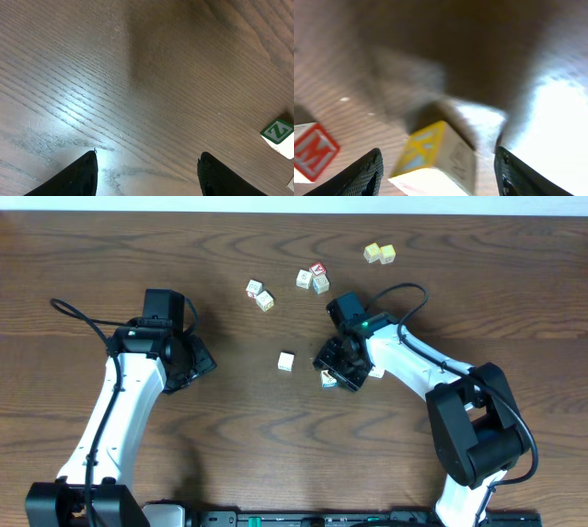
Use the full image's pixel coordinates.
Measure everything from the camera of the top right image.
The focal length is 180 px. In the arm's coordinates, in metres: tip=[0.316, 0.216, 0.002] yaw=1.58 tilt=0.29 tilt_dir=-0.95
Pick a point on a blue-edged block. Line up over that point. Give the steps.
Blue-edged block: pixel (437, 158)
Going straight down, the gripper lands at: (435, 162)
Gap right in the image ≈ 0.004 m
Gap up in the image ≈ 0.018 m
Image right, in the arm's axes = (cos(yaw), sin(yaw)) = (cos(1.58), sin(1.58)) = (-0.009, 1.000)
Image up, in the arm's axes = (-sin(yaw), cos(yaw)) = (-1.000, -0.009)
Move = gap right × image right + gap up × image up = 0.004 × (-0.009, 1.000) + 0.018 × (-1.000, -0.009) = (-0.018, 0.004) m
New position = tip + move = (0.316, 0.216) + (-0.018, 0.004) = (0.298, 0.220) m
Length of the move = √((-0.018)² + 0.004²) = 0.018 m
Lined up already (within 0.02 m)? 0.018 < 0.02, so yes
